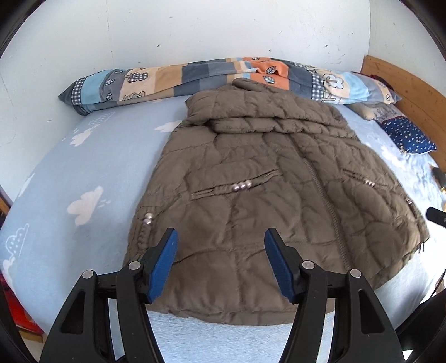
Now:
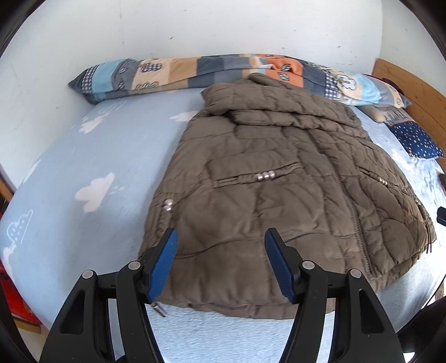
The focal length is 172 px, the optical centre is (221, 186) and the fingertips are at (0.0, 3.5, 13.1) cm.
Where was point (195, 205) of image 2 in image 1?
[172, 218]
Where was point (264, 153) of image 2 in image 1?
[242, 162]
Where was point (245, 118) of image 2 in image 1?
[224, 127]
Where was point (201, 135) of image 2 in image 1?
[181, 147]
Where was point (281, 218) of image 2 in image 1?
[254, 229]
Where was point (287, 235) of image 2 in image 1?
[258, 246]
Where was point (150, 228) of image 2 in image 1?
[131, 240]
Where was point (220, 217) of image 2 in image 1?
[195, 229]
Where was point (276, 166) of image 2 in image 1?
[253, 174]
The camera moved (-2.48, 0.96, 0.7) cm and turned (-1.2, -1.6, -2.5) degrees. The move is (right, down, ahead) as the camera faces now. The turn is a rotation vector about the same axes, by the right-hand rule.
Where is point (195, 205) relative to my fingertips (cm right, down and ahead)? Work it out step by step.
In image 1: (172, 218)
Lens distortion: too large to triangulate
Depth ≈ 18.8 cm
Right of the camera = (x − centre x) × depth / focal length = (195 − 221) × 18.8 / 172 = -2.8 cm
Down from the camera = (y − centre y) × depth / focal length = (205 − 186) × 18.8 / 172 = 2.1 cm
Offset = (right, down, depth) − fingertips = (-2.8, 2.1, 18.8) − (0.0, 3.5, 13.1) = (-2.8, -1.4, 5.7) cm
Between the fingers? no
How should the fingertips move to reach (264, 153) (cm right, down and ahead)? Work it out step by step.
In image 1: (242, 162)
Lens distortion: too large to triangulate
Depth ≈ 25.7 cm
Right of the camera ≈ 6.7 cm
Down from the camera ≈ -5.1 cm
Offset = (right, down, depth) − fingertips = (6.7, -5.1, 25.7) − (0.0, 3.5, 13.1) = (6.7, -8.6, 12.6) cm
Between the fingers? no
